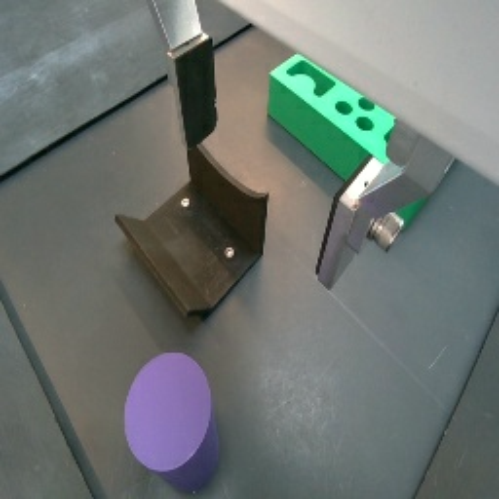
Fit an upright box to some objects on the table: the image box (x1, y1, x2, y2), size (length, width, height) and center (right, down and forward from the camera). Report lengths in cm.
purple cylinder: [125, 353, 218, 491]; [5.0, 4.8, 10.1]; [-4.8, 9.9, 21.4] cm
black plastic bracket: [115, 146, 269, 316]; [11.9, 10.5, 6.0]; [-6.2, -1.5, 31.9] cm

